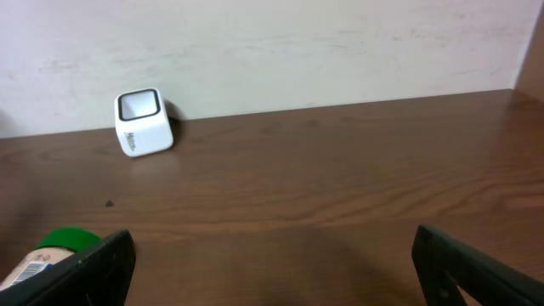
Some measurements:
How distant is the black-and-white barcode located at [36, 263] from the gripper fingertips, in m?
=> 0.230 metres, roughly.
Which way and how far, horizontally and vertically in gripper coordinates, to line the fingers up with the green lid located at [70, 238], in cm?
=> The sideways and vertical offset from the gripper's axis to the green lid located at [70, 238] is 18.1 centimetres left and 10.3 centimetres down.
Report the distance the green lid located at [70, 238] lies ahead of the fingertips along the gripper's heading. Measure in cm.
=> 11.9 centimetres along the approach axis.
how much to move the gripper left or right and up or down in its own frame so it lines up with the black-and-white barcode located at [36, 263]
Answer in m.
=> It's 0.187 metres left and 0.101 metres down in the gripper's frame.
